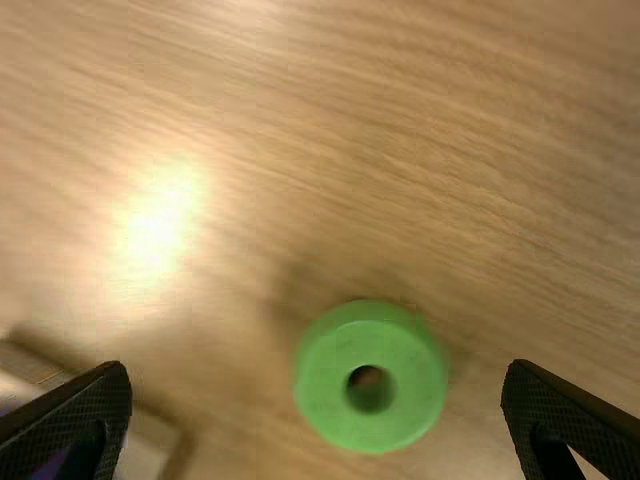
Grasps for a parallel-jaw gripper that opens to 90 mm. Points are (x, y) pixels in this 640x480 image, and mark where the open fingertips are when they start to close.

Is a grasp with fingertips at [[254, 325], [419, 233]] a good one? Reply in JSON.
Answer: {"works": false, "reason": "slips"}

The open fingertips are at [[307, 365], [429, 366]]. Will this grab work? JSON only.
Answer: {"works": false, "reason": "too_narrow"}

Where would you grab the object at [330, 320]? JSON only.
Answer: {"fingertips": [[268, 374], [471, 356]]}

